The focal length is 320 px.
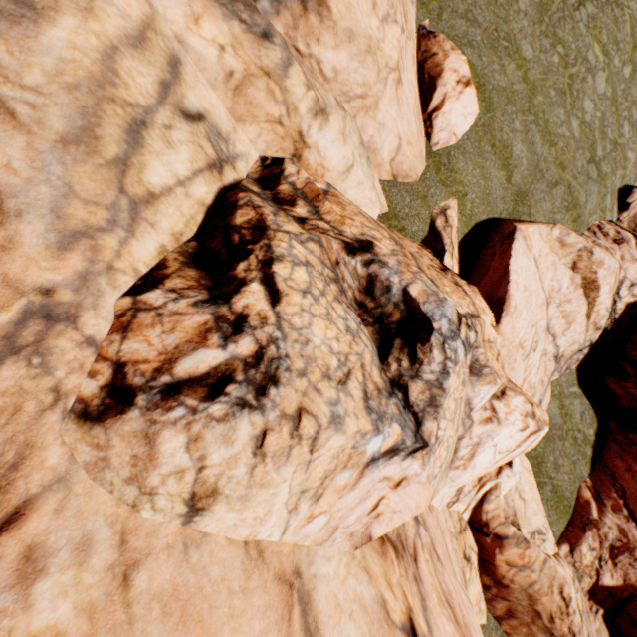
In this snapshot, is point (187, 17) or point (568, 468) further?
point (568, 468)

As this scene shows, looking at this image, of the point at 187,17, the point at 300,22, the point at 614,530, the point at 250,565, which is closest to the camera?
the point at 250,565

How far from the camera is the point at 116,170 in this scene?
3.60 metres

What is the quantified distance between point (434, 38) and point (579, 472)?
55.9ft

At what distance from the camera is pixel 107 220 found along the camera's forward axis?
11.3 ft

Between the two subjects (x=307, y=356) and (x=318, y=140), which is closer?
(x=307, y=356)

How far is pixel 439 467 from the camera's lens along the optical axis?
451cm

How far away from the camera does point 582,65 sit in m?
14.0

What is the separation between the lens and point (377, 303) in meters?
4.91

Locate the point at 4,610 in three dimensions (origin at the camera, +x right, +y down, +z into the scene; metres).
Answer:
(-2.12, 1.97, 2.15)

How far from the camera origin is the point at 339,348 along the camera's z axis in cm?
391

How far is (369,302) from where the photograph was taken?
495cm

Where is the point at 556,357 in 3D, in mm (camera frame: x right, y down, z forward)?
(9712, 1602, 12977)

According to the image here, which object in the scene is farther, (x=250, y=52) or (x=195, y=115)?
(x=250, y=52)

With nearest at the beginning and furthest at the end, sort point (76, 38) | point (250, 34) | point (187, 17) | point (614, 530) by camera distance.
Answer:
point (76, 38), point (187, 17), point (250, 34), point (614, 530)

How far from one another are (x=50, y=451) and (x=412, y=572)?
486 centimetres

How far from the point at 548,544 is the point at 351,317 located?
11.9 metres

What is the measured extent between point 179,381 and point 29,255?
6.16 feet

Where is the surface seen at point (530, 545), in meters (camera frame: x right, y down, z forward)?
(6.35, 6.80, 9.52)

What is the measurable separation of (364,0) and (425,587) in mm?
11705

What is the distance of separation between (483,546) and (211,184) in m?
11.8

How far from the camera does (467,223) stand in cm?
1015

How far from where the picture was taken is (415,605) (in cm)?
425
